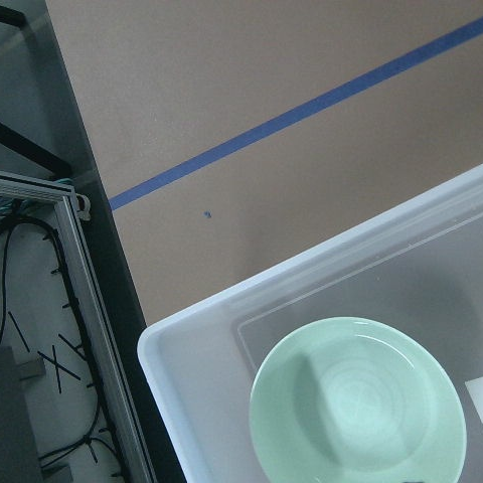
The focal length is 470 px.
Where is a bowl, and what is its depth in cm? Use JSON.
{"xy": [353, 405], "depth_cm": 30.6}
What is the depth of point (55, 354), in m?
1.301
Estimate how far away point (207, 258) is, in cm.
34.9
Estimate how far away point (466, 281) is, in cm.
28.7
